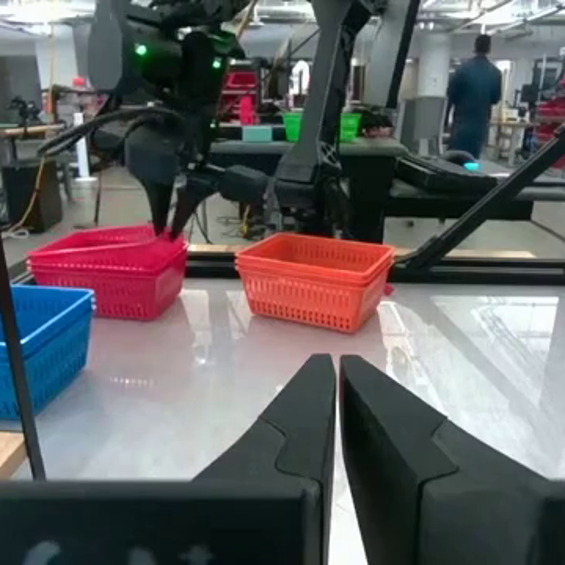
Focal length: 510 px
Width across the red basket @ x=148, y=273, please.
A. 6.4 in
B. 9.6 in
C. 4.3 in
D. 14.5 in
A
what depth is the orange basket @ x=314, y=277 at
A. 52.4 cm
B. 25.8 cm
A
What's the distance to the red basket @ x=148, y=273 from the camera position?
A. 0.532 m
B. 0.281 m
A
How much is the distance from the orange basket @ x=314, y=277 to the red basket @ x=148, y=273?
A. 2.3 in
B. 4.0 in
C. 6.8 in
C
